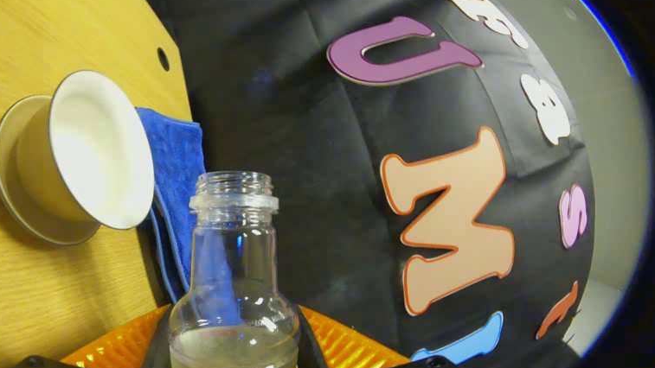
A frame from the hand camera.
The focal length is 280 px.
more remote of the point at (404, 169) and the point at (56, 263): the point at (404, 169)
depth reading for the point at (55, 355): 0.060 m
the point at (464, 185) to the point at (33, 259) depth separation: 0.473 m
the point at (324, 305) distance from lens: 0.493 m
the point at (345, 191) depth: 0.533 m
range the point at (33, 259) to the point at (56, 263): 0.018 m
